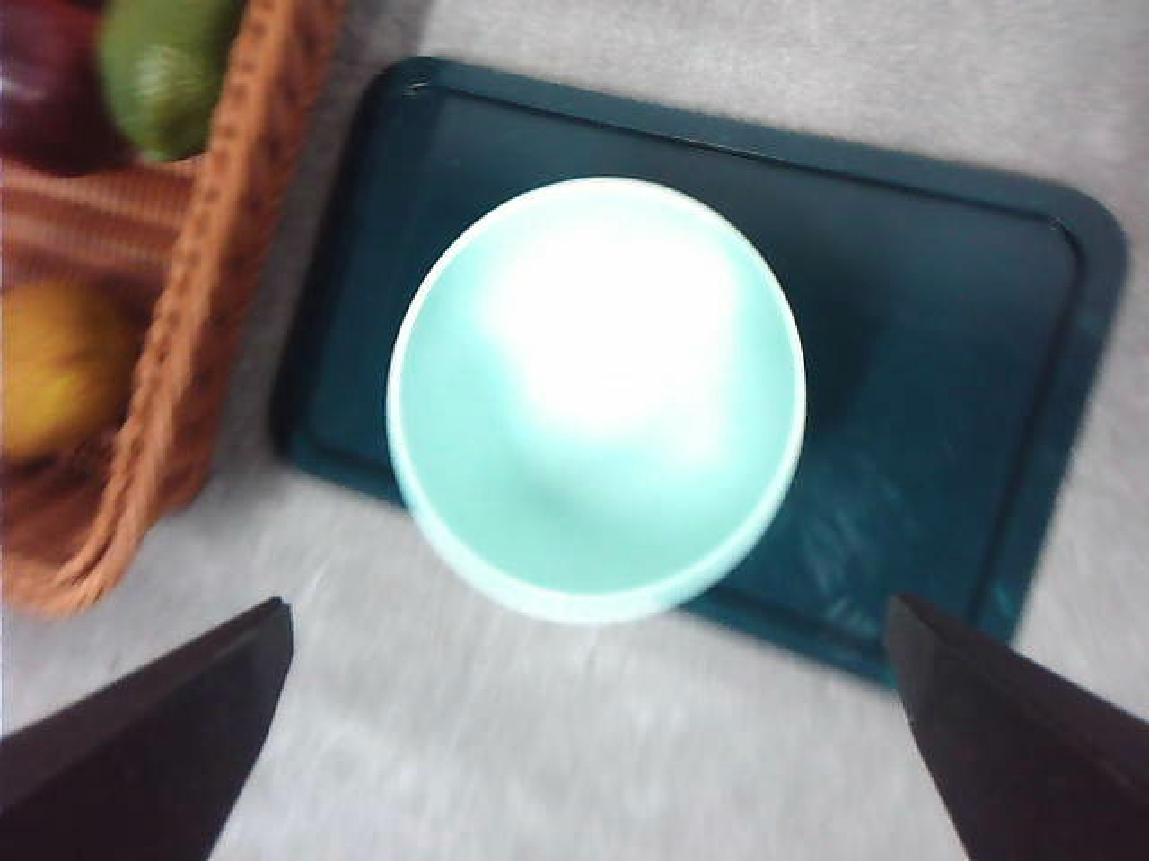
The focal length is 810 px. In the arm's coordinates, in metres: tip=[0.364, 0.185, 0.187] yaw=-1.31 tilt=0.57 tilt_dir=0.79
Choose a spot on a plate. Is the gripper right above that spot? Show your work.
Plate: at (954, 359)
Where the gripper would land: (700, 579)
Error right in the picture ≈ 0.071 m
Error up in the picture ≈ 0.067 m
Picture right, in the arm's axes = (cos(yaw), sin(yaw)) = (cos(-1.31), sin(-1.31)) = (0.258, -0.966)
Picture up, in the arm's axes = (-sin(yaw), cos(yaw)) = (0.966, 0.258)
Move = error right × picture right + error up × picture up = 0.071 × (0.258, -0.966) + 0.067 × (0.966, 0.258) = (0.083, -0.051) m
New position = tip + move = (0.364, 0.185) + (0.083, -0.051) = (0.447, 0.134) m
Length of the move = √(0.083² + (-0.051)²) = 0.097 m
Lined up (within 0.02 m)? 0.097 ≥ 0.02, so no
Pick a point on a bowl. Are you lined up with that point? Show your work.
Bowl: at (593, 395)
Where the gripper would land: (700, 579)
Error right in the picture ≈ -0.043 m
Error up in the picture ≈ 0.058 m
Picture right, in the arm's axes = (cos(yaw), sin(yaw)) = (cos(-1.31), sin(-1.31)) = (0.258, -0.966)
Picture up, in the arm's axes = (-sin(yaw), cos(yaw)) = (0.966, 0.258)
Move = error right × picture right + error up × picture up = -0.043 × (0.258, -0.966) + 0.058 × (0.966, 0.258) = (0.045, 0.057) m
New position = tip + move = (0.364, 0.185) + (0.045, 0.057) = (0.409, 0.242) m
Length of the move = √(0.045² + 0.057²) = 0.073 m
Lined up (within 0.02 m)? 0.073 ≥ 0.02, so no
